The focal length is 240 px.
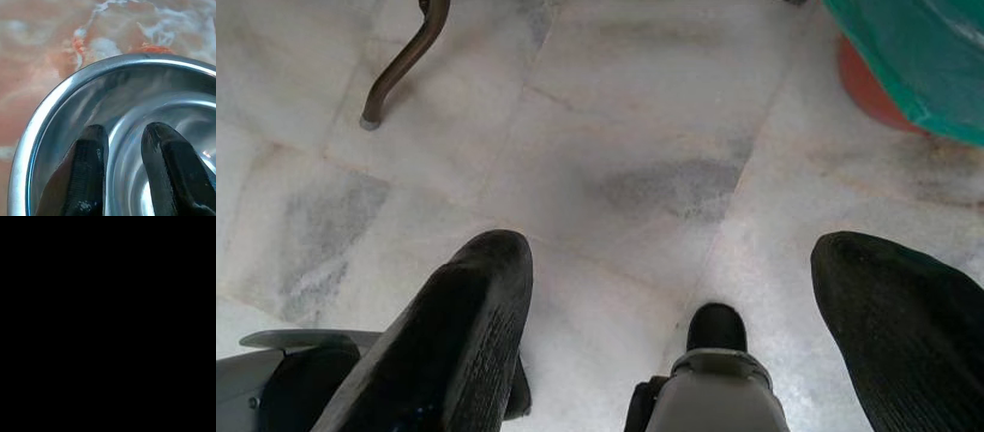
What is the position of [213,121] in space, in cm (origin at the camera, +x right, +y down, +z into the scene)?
(7.0, 0.9, 15.6)

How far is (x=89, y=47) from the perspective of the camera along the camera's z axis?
233mm

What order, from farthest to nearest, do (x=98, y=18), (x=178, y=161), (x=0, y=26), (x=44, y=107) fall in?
(x=98, y=18) > (x=0, y=26) > (x=44, y=107) > (x=178, y=161)

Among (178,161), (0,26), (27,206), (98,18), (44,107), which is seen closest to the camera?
(178,161)

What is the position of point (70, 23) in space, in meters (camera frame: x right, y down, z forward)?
(-0.040, -0.089, 0.252)

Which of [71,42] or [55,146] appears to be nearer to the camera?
[55,146]

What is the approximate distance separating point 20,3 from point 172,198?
0.268 meters

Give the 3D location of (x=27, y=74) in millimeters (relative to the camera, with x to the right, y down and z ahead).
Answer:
(-68, -28, 201)

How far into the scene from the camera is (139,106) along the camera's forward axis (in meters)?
0.153

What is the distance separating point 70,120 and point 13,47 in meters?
0.109

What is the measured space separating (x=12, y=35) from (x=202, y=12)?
240mm

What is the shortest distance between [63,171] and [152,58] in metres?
0.126

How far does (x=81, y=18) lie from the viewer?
0.261 m

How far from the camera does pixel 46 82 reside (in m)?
0.198

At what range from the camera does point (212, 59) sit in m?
0.257

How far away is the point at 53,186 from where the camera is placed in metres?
0.064

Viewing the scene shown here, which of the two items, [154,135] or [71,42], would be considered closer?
[154,135]

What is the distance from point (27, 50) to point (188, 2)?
230mm

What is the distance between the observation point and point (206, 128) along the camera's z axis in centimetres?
15.8

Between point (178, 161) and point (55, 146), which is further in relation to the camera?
point (55, 146)

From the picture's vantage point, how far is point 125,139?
0.448 ft

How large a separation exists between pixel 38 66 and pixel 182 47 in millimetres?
153

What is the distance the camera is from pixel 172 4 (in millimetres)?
312
